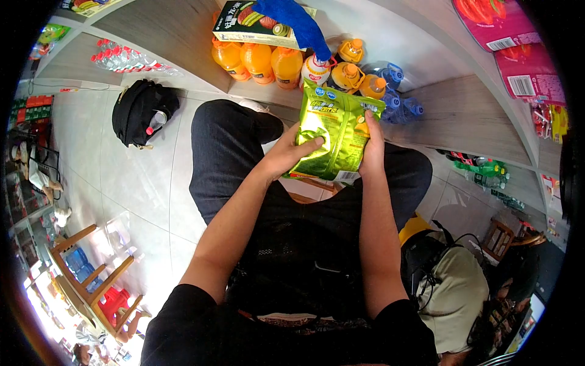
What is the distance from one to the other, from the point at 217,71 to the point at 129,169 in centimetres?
75.9

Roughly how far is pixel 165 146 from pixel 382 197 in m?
0.982

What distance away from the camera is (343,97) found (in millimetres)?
296

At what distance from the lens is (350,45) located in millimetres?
423

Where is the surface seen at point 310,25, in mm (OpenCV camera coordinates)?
(43, -318, 297)

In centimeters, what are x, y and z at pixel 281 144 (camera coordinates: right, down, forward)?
(-1.4, -5.8, 32.9)

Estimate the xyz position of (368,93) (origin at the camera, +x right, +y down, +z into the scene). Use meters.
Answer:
(0.236, -0.252, 0.489)

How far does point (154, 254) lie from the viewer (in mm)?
979

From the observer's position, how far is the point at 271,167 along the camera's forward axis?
0.323 metres

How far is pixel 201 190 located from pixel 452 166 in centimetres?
122.5

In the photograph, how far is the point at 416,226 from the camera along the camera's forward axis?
2.595 ft

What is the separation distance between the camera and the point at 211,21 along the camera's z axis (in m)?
0.348

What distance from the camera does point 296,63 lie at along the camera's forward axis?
0.465m

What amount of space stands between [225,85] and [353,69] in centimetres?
50.5

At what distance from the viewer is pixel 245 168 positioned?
0.364 meters

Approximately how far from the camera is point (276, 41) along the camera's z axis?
35.3 cm

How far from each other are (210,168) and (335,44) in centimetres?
55.9

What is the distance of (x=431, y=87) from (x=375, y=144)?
47.6 centimetres
